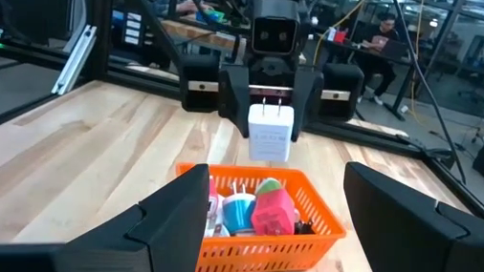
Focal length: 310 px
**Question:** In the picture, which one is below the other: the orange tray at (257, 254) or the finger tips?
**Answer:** the orange tray at (257, 254)

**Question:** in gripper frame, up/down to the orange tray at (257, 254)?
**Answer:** down by 14.8 cm

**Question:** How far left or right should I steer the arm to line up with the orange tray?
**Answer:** left by 0.8 cm

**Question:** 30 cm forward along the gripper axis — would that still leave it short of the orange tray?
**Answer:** no

